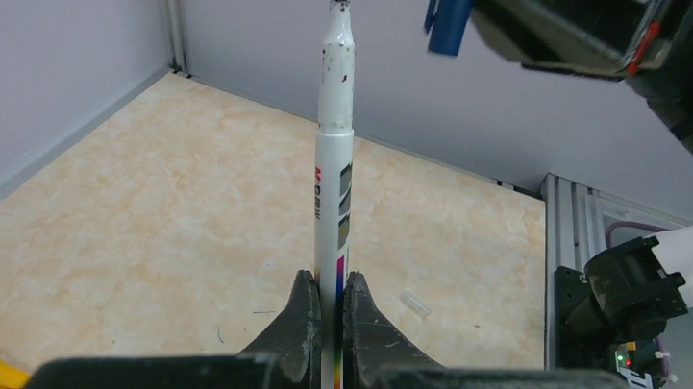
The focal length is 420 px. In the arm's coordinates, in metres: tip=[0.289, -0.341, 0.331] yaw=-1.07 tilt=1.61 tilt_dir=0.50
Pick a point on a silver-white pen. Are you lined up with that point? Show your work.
Silver-white pen: pixel (335, 173)
Going straight down, the gripper lands at: (335, 283)
Gap right in the picture ≈ -0.005 m
Gap up in the picture ≈ -0.004 m
Picture right, in the arm's axes = (cos(yaw), sin(yaw)) = (cos(-1.07), sin(-1.07)) = (0.480, -0.877)
Picture up, in the arm's axes = (-sin(yaw), cos(yaw)) = (0.877, 0.480)
Move = gap right · picture right + gap up · picture up = -0.005 · (0.480, -0.877) + (-0.004) · (0.877, 0.480) = (-0.006, 0.002) m
Goal = tip + move = (0.289, -0.341) + (-0.006, 0.002) = (0.283, -0.339) m
Distance to move = √((-0.006)² + 0.002²) = 0.006 m
Lined up (within 0.02 m)? 0.006 < 0.02, so yes
